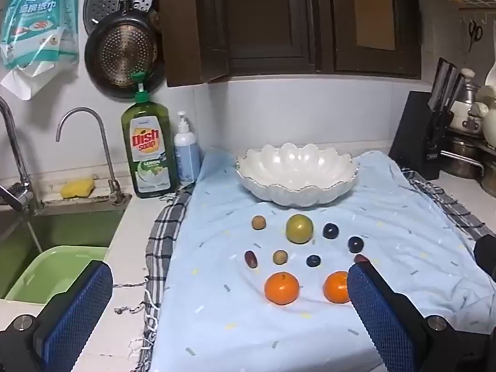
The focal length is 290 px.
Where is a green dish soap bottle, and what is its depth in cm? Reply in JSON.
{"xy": [146, 126], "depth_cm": 60.6}
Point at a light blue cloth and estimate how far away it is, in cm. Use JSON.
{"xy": [234, 356], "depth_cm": 27.9}
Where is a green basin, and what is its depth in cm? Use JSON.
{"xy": [51, 273], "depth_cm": 65.3}
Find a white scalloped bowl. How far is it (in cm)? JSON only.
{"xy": [291, 177], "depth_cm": 70.5}
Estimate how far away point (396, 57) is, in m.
0.755
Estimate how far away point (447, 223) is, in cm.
44.7
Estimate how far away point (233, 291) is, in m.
0.379
